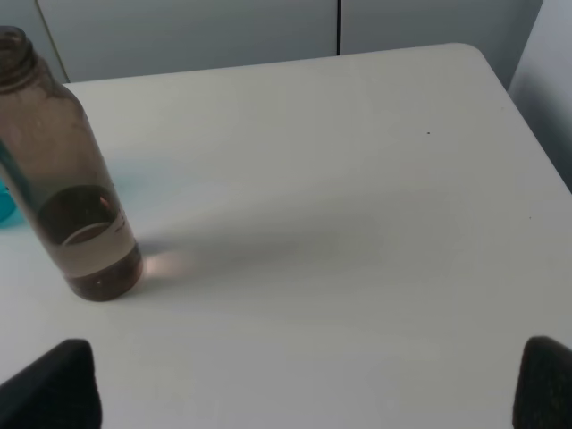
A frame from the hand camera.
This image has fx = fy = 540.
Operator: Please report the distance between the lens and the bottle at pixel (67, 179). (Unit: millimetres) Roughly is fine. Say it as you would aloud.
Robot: three hundred fifty-three millimetres
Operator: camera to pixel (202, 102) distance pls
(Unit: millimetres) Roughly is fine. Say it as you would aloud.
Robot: six hundred twenty-three millimetres
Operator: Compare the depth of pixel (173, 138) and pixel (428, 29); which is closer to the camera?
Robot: pixel (173, 138)
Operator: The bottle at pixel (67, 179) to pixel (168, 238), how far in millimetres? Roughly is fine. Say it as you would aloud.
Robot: one hundred forty-three millimetres
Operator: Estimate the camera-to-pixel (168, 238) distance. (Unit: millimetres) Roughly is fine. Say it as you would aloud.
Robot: four hundred eighty-four millimetres
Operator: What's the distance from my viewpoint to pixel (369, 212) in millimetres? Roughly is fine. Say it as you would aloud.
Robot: four hundred ninety-five millimetres
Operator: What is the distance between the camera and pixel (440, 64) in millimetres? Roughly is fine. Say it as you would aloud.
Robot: six hundred fifty-five millimetres
